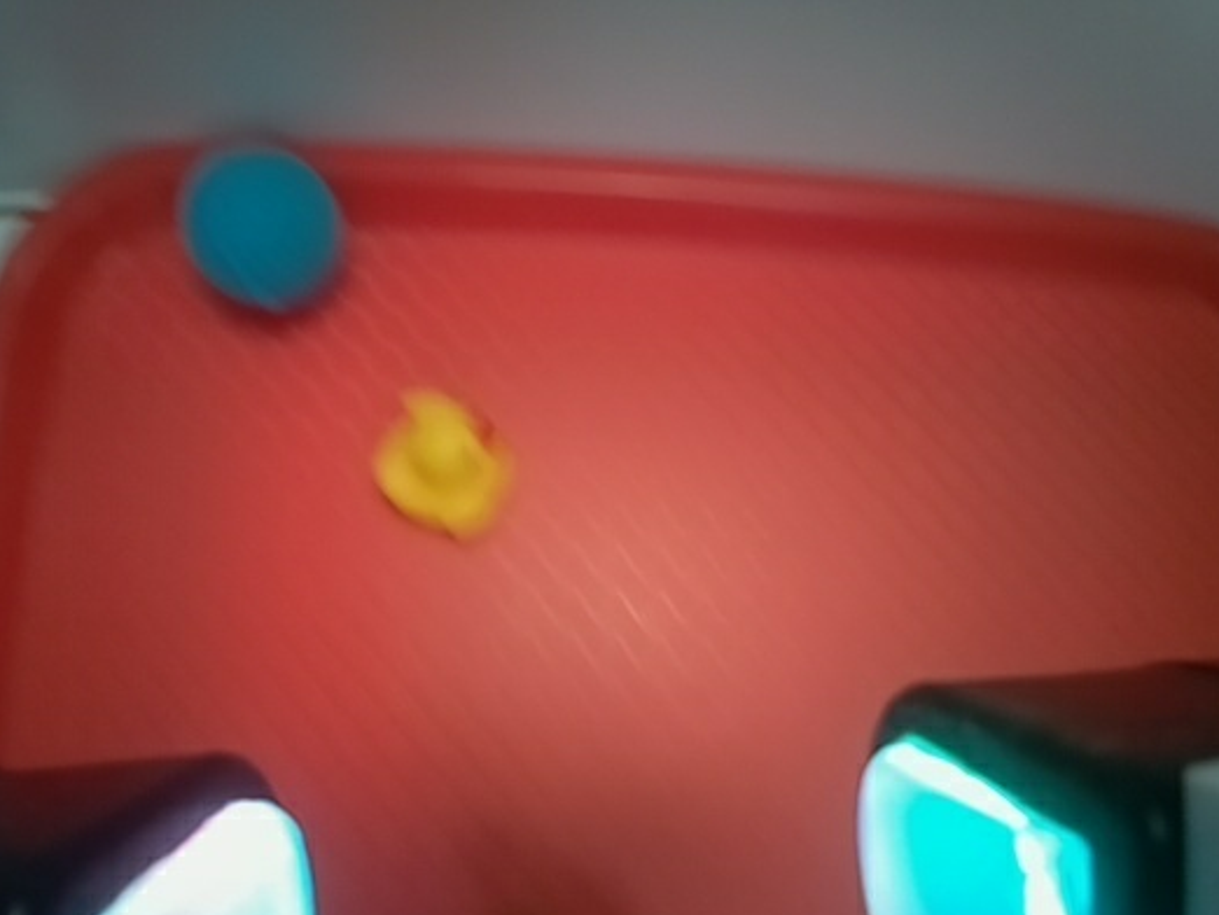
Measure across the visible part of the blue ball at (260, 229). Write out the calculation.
Physical span: about 4.2 cm
Opposite edges: (185, 229), (342, 229)
Apparent span = 342 - 185 = 157 px
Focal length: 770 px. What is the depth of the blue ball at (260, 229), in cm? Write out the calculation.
Distance from the camera = focal length * physical span / apparent span = 770 * 4.2 / 157 = 20.6 cm
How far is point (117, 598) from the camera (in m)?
0.212
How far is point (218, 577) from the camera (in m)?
0.214
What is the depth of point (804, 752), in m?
0.214
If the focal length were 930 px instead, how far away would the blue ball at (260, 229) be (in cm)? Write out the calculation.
Distance from the camera = focal length * physical span / apparent span = 930 * 4.2 / 157 = 24.9 cm
